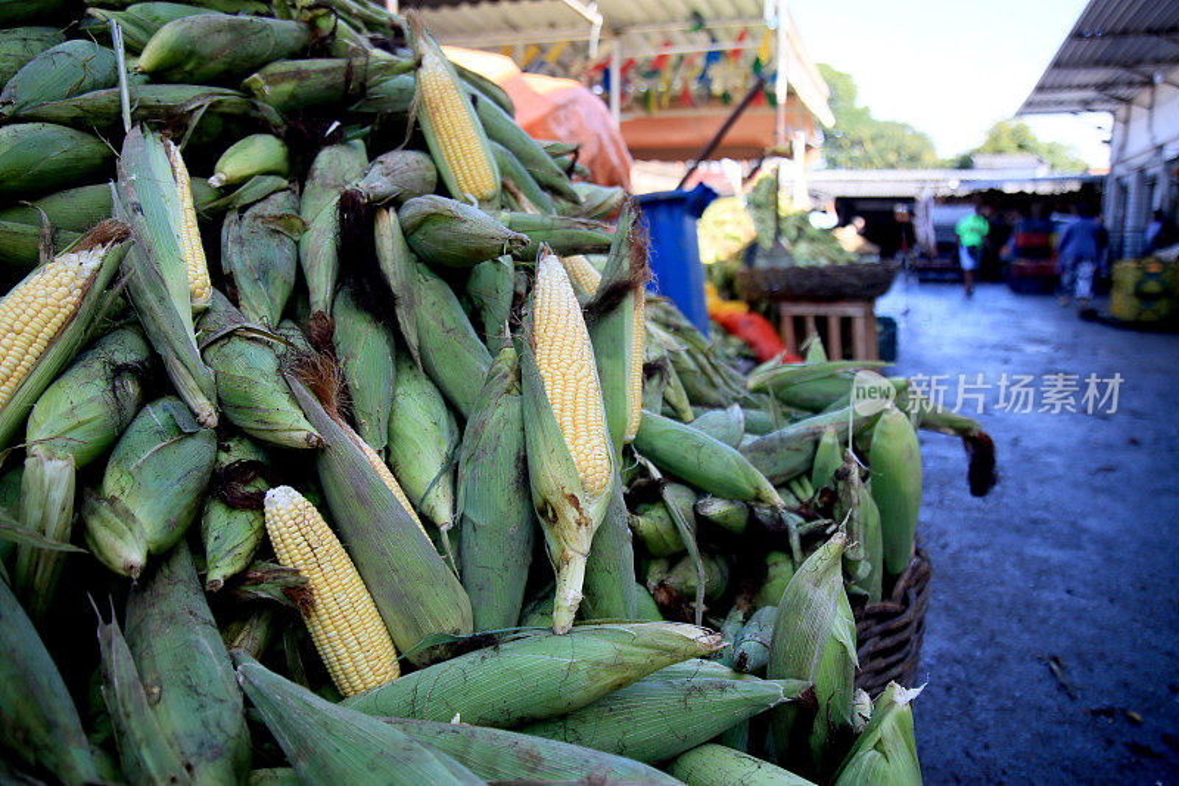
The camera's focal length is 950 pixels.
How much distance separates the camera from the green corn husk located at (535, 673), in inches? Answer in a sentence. From the lens, the green corn husk located at (535, 673) is about 23 in away.
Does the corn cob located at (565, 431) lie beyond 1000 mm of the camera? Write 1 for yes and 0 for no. 0
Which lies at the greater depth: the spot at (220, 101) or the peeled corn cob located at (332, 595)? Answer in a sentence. For the spot at (220, 101) versus the peeled corn cob located at (332, 595), the deeper object is the spot at (220, 101).
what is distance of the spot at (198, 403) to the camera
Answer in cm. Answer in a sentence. Along the camera's viewing axis, the spot at (198, 403) is 66 cm out.
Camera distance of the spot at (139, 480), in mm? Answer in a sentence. From the viewpoint of this photo, the spot at (139, 480) is 606 mm away.
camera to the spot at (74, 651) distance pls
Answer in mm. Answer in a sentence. Seen from the camera, the spot at (74, 651) lies at a depth of 594 mm.
